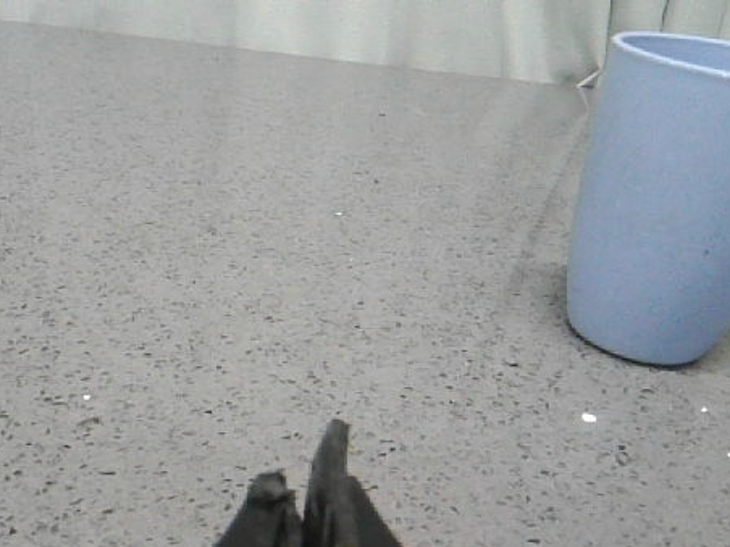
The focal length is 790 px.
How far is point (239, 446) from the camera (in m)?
0.227
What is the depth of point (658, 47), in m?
0.293
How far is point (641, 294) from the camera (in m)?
0.282
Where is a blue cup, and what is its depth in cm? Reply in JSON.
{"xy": [709, 136], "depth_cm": 24.2}
